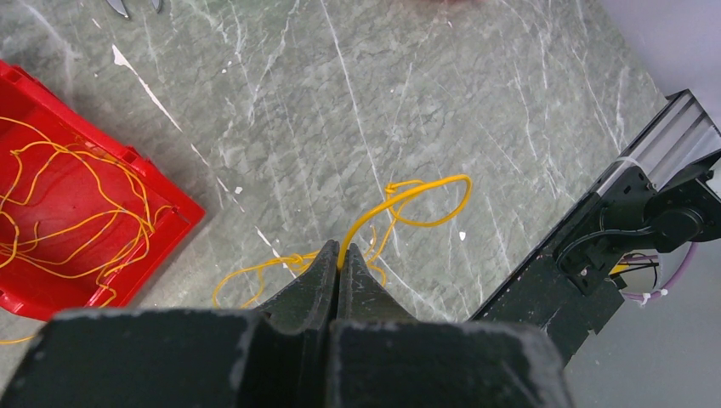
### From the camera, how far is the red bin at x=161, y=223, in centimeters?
28.6

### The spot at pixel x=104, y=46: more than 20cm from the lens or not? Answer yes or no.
Yes

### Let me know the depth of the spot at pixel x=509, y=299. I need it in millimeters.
417

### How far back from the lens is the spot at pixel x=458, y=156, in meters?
0.429

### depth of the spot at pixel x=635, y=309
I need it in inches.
18.4

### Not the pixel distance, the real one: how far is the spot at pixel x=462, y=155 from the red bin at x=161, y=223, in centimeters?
31.9

